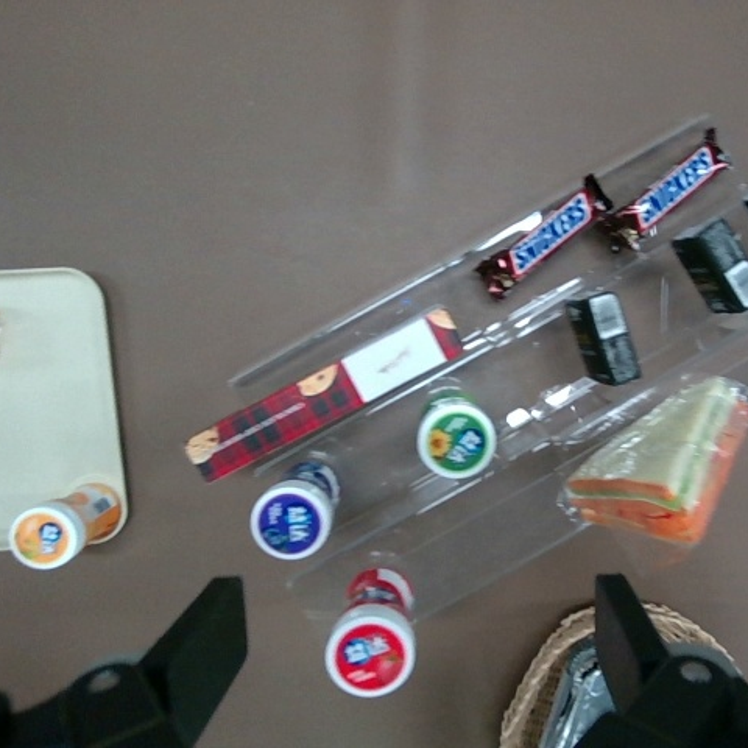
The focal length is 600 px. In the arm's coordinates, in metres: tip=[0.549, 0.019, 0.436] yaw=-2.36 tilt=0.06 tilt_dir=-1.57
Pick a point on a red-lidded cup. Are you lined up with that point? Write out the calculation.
Red-lidded cup: at (371, 642)
Where the gripper would land: (435, 417)
Error right in the image: about -0.043 m
Error up in the image: about -0.132 m
Image right, in the arm's axes = (cos(yaw), sin(yaw)) = (cos(-2.36), sin(-2.36)) = (-0.710, -0.704)
Image up, in the arm's axes = (-sin(yaw), cos(yaw)) = (0.704, -0.710)
Move = error right * image right + error up * image up = -0.043 * (-0.710, -0.704) + (-0.132) * (0.704, -0.710) = (-0.062, 0.124) m
New position = tip + move = (0.549, 0.019) + (-0.062, 0.124) = (0.487, 0.143) m
Distance to move = sqrt((-0.062)^2 + 0.124^2) = 0.139 m
Lined up (within 0.02 m)? 0.139 >= 0.02, so no
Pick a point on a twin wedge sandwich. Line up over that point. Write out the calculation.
Twin wedge sandwich: at (669, 466)
Where the gripper would land: (435, 417)
Error right in the image: about 0.146 m
Error up in the image: about -0.025 m
Image right, in the arm's axes = (cos(yaw), sin(yaw)) = (cos(-2.36), sin(-2.36)) = (-0.710, -0.704)
Image up, in the arm's axes = (-sin(yaw), cos(yaw)) = (0.704, -0.710)
Move = error right * image right + error up * image up = 0.146 * (-0.710, -0.704) + (-0.025) * (0.704, -0.710) = (-0.121, -0.085) m
New position = tip + move = (0.549, 0.019) + (-0.121, -0.085) = (0.428, -0.066) m
Distance to move = sqrt((-0.121)^2 + (-0.085)^2) = 0.148 m
Lined up before the move (within 0.02 m)? 0.148 >= 0.02, so no
